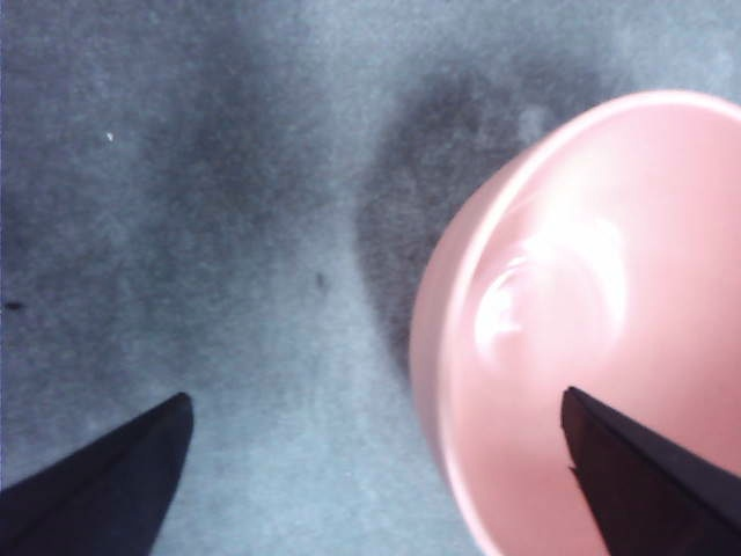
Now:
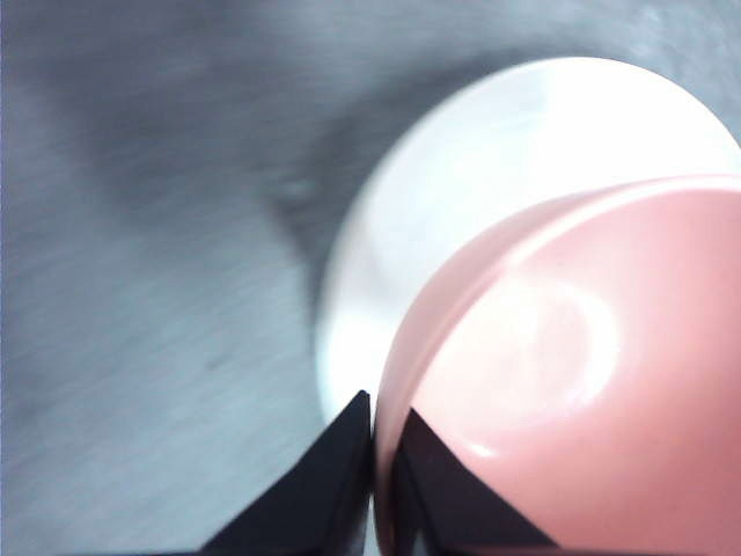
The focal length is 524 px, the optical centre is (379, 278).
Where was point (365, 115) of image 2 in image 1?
out of view
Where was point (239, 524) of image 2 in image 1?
on the gripper
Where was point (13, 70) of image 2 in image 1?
out of view
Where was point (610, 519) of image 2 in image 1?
out of view
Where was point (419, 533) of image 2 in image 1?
on the gripper
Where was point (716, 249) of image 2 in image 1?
out of view
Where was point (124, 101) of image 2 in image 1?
out of view
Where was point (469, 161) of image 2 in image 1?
out of view
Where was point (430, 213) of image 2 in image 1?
out of view
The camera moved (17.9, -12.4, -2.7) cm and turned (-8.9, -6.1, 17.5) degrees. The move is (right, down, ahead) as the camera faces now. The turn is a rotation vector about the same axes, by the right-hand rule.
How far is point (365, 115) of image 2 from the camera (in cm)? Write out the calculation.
Match in image 1: out of view, so can't triangulate
Depth by eye ≈ 20.1 cm
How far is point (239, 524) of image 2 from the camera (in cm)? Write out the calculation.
Match in image 1: it moves with the camera, so can't triangulate
Depth by eye ≈ 7.3 cm
